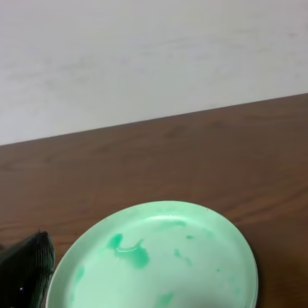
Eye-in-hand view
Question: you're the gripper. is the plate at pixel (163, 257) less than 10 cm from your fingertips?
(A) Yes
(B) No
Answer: B

